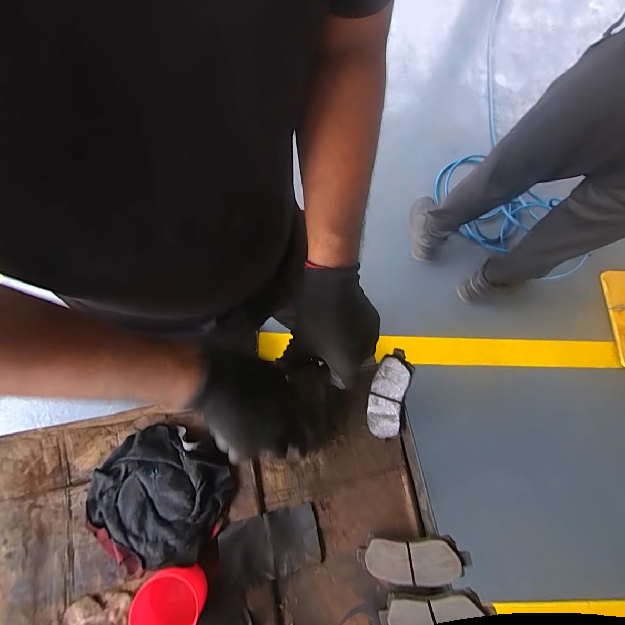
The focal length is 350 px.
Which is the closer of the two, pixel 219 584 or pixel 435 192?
pixel 219 584

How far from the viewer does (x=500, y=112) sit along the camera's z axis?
173.8 centimetres

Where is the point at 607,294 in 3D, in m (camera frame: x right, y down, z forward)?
(1.344, -0.080, 1.572)

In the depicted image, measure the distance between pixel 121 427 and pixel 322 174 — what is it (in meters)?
0.381

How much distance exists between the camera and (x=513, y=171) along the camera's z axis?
2.985 feet

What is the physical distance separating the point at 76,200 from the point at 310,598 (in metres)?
0.483

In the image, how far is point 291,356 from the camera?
407 mm

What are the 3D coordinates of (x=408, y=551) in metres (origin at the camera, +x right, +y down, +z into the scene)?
(0.112, 0.278, 0.403)

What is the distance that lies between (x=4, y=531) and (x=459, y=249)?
154.5 cm

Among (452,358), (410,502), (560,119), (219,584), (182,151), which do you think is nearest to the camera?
(182,151)

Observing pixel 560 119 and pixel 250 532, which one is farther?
pixel 560 119

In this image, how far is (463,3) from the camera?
6.706ft

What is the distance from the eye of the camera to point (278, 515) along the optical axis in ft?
1.413

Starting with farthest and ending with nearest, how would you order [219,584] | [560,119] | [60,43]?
[560,119] > [219,584] > [60,43]

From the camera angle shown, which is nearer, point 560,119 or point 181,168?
point 181,168

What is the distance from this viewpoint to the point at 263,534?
16.47 inches

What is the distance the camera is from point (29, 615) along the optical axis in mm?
385

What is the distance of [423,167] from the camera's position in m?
1.657

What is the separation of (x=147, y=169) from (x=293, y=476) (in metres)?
0.384

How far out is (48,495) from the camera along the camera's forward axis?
1.344 ft

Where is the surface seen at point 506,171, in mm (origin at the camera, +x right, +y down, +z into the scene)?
(522, -380, 930)

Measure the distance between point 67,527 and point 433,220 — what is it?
49.81 inches

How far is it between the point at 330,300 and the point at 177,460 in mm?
270
